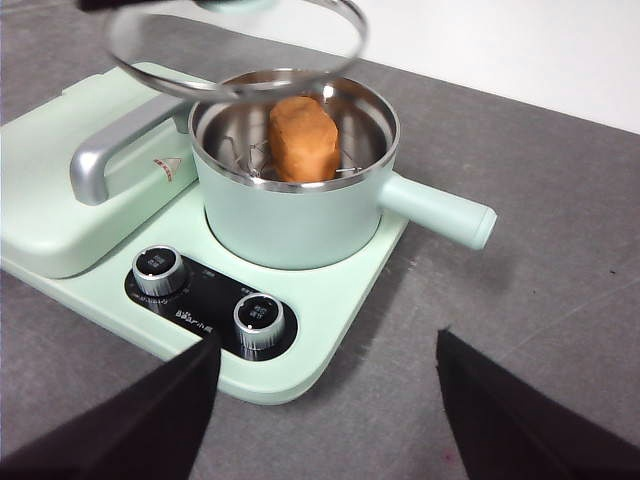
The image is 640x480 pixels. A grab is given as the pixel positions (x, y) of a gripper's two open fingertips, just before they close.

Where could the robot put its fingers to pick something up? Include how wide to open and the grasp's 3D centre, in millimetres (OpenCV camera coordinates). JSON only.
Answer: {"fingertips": [[142, 242], [179, 316]], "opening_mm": 78, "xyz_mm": [-122, 28, 329]}

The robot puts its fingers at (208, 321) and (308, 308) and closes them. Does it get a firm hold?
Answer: Yes

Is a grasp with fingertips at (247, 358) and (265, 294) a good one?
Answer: Yes

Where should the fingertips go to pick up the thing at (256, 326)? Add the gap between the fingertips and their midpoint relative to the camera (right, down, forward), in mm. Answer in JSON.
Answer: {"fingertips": [[218, 329], [301, 321]], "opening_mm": 56, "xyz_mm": [-46, 59, 307]}

